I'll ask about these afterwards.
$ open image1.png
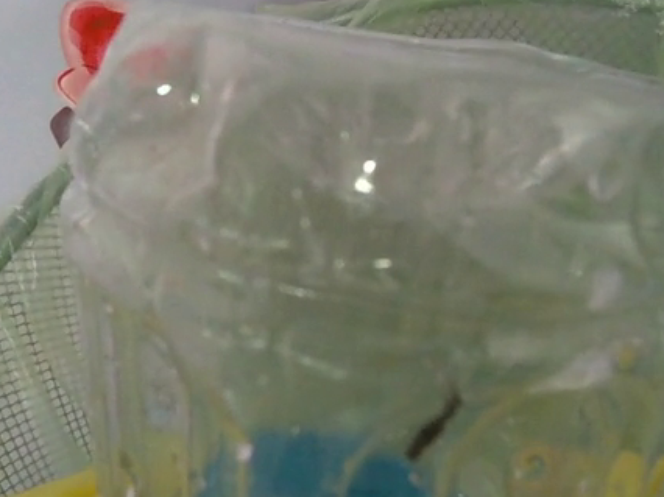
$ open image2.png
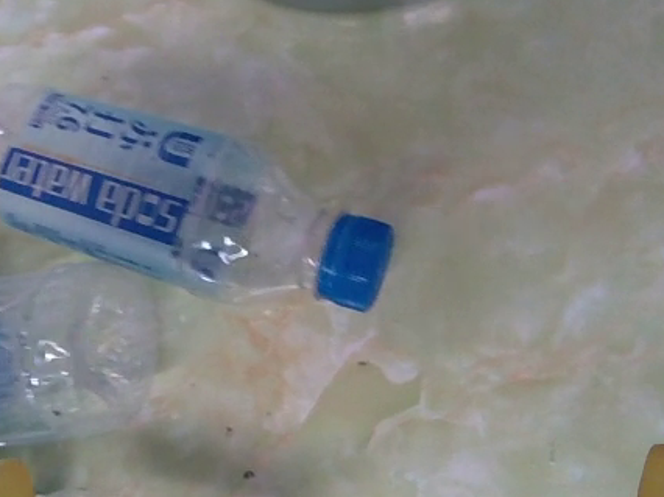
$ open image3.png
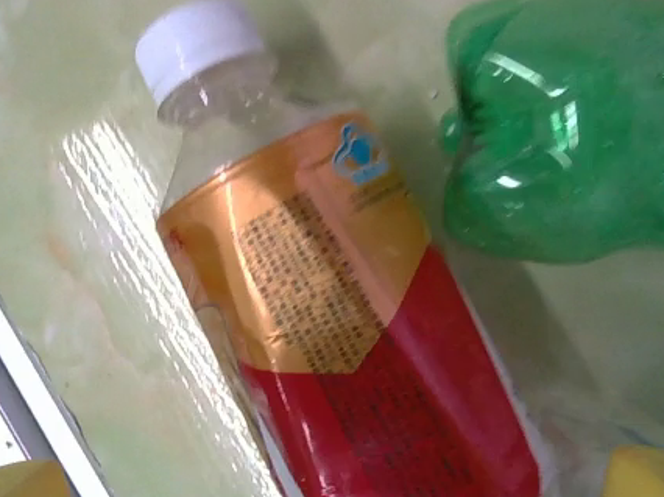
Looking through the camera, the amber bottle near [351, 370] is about 11.8 cm away.
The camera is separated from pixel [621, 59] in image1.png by 16.5 cm.
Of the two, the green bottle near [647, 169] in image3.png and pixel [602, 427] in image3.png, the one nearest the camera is the green bottle near [647, 169] in image3.png.
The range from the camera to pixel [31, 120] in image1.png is 27.1 cm.
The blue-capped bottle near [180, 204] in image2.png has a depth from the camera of 20.1 cm.
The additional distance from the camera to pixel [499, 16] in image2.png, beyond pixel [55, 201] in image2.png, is 4.0 cm.
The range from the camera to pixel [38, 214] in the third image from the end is 17.4 cm.
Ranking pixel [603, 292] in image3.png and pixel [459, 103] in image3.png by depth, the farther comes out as pixel [603, 292] in image3.png.
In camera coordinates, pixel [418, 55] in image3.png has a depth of 16.9 cm.
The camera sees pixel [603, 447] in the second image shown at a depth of 21.3 cm.
